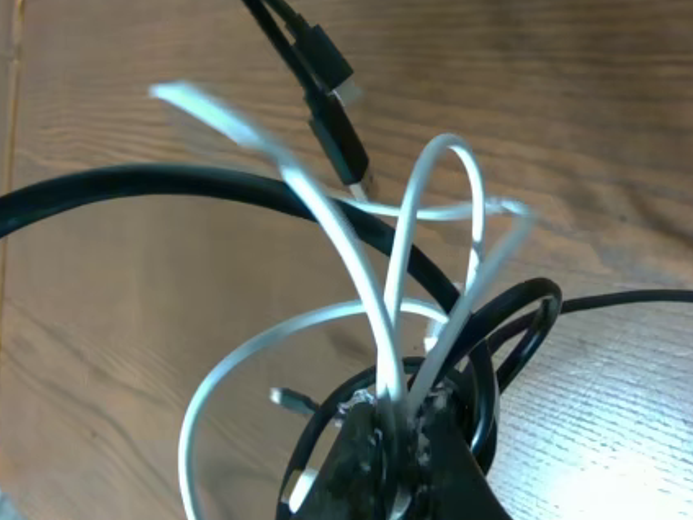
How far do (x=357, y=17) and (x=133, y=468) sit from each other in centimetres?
43.7

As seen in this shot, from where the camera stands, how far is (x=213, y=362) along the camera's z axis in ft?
1.371

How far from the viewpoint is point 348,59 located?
32.3 cm

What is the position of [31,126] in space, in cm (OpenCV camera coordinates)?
(-38.5, -16.4, 68.1)

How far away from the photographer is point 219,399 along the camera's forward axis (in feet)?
1.355

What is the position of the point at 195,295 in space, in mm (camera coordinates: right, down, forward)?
(-120, 28, 436)

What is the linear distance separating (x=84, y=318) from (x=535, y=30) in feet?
1.710

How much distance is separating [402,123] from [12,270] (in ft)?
2.120

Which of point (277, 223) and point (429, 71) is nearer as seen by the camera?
point (429, 71)

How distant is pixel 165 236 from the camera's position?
0.466m

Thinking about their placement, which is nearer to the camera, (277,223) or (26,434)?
(277,223)

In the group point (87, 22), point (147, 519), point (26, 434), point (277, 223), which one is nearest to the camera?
point (277, 223)

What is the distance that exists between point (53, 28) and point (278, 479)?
57.8cm

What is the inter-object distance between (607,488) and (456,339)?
0.165 metres

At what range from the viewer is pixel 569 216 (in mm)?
231

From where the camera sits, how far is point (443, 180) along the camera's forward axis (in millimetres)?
277

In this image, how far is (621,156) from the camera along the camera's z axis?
0.708 ft

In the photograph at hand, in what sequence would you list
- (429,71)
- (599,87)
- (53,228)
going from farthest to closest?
1. (53,228)
2. (429,71)
3. (599,87)

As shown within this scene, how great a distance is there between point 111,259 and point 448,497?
1.738ft

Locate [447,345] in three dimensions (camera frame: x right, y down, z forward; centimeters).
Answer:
(2.0, 1.7, 10.4)

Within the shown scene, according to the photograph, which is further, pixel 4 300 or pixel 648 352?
pixel 4 300

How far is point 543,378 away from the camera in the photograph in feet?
0.785

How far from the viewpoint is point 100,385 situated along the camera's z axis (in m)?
0.553
